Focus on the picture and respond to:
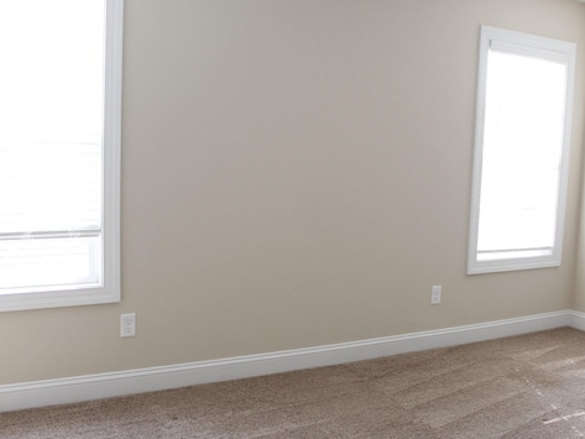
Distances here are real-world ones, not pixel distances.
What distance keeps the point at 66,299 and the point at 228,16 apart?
5.70 feet

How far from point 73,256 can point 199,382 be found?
1.00 m

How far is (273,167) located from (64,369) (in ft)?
5.12

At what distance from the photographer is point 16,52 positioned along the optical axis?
312 cm

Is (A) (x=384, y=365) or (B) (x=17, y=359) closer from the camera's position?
(B) (x=17, y=359)

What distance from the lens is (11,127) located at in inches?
124

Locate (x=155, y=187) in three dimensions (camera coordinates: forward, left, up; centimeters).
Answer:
(342, 73, 17)

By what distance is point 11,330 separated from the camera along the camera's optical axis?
126 inches

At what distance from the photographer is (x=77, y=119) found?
3.27 metres

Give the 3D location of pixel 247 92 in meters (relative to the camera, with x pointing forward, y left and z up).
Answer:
(3.59, 0.25, 0.72)

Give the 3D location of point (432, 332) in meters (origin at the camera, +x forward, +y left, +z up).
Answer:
(4.40, -0.98, -0.79)

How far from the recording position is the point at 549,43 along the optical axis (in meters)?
4.64

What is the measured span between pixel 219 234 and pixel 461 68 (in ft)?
6.76

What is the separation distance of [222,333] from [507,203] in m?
2.38

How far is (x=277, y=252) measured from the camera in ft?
12.4

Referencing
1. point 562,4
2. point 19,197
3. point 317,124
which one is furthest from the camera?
point 562,4

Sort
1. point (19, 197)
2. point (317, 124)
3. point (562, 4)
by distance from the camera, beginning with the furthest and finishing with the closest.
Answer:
point (562, 4) > point (317, 124) > point (19, 197)

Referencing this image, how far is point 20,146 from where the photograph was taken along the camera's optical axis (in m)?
3.17

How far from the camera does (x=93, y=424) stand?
122 inches

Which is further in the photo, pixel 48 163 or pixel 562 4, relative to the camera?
pixel 562 4

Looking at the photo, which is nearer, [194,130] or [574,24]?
[194,130]

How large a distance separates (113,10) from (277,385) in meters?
2.21

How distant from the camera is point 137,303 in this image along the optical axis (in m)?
3.45
